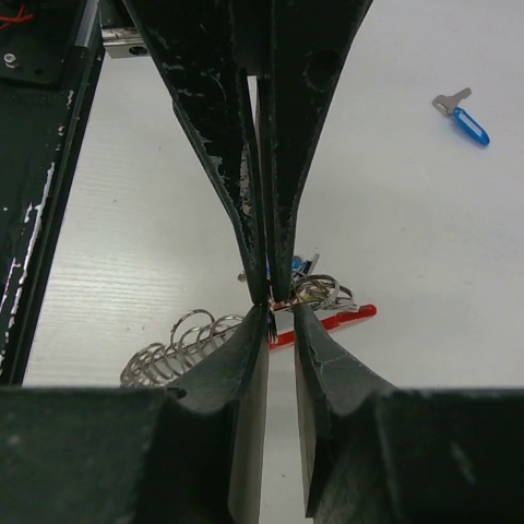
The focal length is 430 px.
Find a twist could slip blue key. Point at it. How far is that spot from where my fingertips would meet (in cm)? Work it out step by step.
Where the fingertips would meet: pixel (281, 311), depth ≈ 14.9 cm
Twist could slip blue key: pixel (460, 115), depth ≈ 40.2 cm
Forward = object depth - fingertip depth = 40.2 - 14.9 = 25.3 cm
Right of the fingertips ≈ 16.6 cm
Down from the fingertips ≈ -15.7 cm
Distance = √(forward² + right² + down²) = √(25.3² + 16.6² + (-15.7)²) = 34.1 cm
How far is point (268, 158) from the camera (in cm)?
10.6
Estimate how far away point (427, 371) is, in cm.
32.2
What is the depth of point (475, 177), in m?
0.395
